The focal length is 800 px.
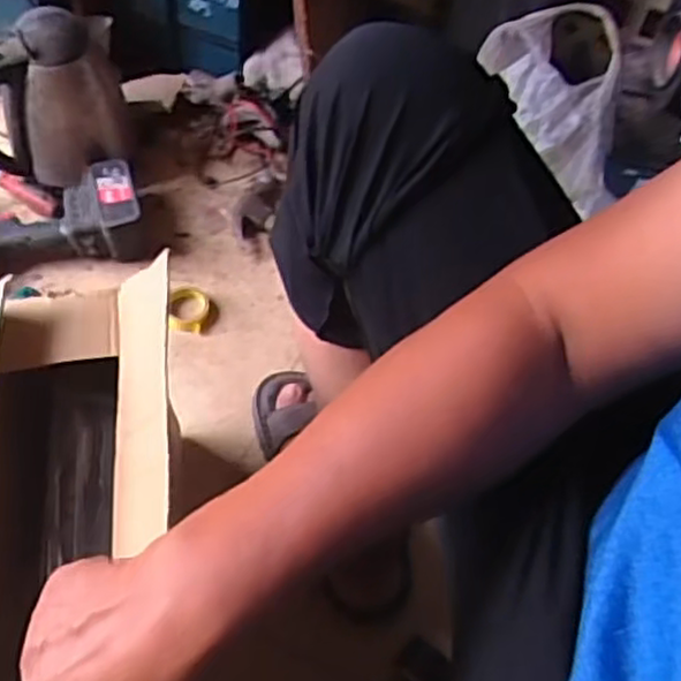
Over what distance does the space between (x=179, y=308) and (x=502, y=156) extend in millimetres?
583

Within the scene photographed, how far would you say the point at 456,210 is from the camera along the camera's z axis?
50.7 cm

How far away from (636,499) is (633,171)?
2.346ft

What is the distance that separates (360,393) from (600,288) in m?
0.126

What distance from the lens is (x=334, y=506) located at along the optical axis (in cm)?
38.6

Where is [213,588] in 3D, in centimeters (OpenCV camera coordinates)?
(-5.9, 11.5, 37.1)

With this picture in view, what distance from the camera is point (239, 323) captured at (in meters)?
0.999

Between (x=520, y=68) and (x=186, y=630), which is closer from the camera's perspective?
(x=186, y=630)

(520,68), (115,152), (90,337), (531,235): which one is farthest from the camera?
(115,152)

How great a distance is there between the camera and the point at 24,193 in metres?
1.052

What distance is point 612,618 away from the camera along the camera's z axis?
1.168 ft

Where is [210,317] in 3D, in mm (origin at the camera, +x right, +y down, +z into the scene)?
(-163, -29, 997)

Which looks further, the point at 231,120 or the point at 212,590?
the point at 231,120

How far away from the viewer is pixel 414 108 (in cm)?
47.1

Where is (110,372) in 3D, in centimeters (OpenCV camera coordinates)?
(-18.8, 2.6, 64.6)

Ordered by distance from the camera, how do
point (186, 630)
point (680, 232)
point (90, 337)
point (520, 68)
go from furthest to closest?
point (520, 68) → point (90, 337) → point (186, 630) → point (680, 232)

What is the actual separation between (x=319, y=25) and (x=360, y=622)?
2.840 ft

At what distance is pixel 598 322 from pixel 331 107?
20.6 centimetres

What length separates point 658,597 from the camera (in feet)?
1.145

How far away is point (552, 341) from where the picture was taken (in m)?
0.389

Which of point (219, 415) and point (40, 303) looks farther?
point (219, 415)

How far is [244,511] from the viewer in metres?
0.383

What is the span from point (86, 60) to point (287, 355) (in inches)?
17.05
